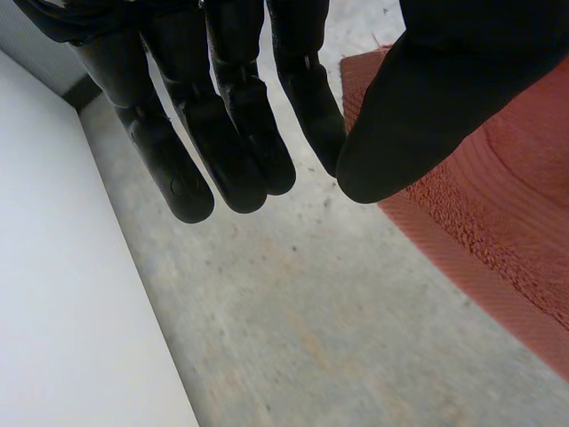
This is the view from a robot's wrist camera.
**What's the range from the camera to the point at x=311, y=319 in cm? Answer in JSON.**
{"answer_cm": 56.2}

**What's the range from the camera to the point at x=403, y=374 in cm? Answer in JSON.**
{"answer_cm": 47.5}

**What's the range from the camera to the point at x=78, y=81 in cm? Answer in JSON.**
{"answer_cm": 113.1}

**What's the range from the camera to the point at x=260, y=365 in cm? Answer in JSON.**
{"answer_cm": 56.0}

